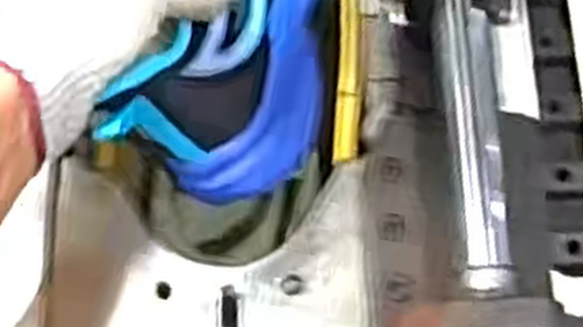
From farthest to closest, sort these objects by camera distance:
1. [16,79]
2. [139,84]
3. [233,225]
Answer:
[233,225], [139,84], [16,79]

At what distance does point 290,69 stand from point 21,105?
0.17 m

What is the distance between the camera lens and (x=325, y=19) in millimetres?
608

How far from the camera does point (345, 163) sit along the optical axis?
1.851 ft

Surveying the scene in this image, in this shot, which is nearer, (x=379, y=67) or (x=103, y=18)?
(x=103, y=18)

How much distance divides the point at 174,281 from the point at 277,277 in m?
0.05

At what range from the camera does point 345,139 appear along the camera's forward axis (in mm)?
582

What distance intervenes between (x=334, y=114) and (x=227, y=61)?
3.22 inches

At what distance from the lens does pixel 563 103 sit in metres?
0.60

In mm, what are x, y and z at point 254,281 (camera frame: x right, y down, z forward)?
(-18, 59, 542)

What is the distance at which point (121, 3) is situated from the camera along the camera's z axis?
18.90 inches

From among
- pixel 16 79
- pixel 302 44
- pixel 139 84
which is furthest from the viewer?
pixel 302 44

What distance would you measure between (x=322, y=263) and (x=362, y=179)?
0.157 feet

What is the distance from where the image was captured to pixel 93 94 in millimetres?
481

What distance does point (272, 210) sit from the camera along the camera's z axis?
0.66 meters

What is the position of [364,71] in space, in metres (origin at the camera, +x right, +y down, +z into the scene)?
(0.041, -0.052, 0.604)

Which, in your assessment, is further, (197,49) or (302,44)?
(302,44)

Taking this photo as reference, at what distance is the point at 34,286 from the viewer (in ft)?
1.75

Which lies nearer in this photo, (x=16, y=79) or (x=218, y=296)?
(x=16, y=79)

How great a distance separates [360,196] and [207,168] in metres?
0.08

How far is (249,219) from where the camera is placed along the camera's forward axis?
0.66 meters

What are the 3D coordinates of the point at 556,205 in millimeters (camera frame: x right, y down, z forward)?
(139, 22, 569)

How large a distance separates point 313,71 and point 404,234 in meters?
0.11
